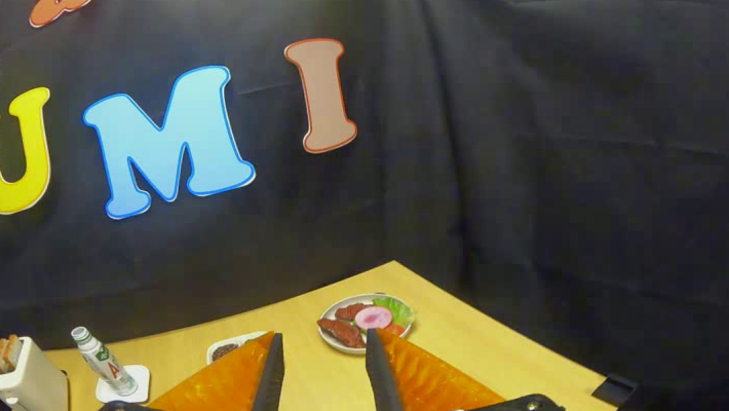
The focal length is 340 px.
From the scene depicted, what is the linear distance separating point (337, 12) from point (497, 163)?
2.089 ft

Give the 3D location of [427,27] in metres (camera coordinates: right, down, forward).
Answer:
(0.206, -0.605, 0.865)

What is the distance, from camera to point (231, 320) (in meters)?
0.79

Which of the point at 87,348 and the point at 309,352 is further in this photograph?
the point at 309,352

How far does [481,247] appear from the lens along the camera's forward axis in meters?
0.96

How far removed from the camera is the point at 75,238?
56.8 cm

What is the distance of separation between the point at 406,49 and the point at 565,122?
49.5cm

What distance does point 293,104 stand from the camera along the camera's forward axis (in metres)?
0.78

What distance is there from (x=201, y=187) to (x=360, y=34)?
63.4 centimetres

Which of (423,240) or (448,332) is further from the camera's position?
(423,240)

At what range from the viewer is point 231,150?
2.400 ft

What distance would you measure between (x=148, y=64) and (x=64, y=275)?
2.053 feet

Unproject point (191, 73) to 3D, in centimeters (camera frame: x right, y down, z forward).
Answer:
(-38.6, -35.0, 64.0)

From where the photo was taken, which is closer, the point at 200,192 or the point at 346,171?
the point at 200,192

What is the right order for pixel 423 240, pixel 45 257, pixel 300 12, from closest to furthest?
1. pixel 45 257
2. pixel 300 12
3. pixel 423 240

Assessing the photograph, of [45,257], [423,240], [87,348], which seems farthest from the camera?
[423,240]

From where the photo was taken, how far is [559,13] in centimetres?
56.6

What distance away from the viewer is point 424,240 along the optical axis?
1032 mm

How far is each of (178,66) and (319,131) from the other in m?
0.40

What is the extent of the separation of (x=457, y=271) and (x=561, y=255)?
1.293 ft

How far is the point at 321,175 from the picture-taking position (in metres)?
0.86

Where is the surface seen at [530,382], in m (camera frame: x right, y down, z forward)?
(0.302, 0.350, 0.458)

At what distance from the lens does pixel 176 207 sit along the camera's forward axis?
692 mm
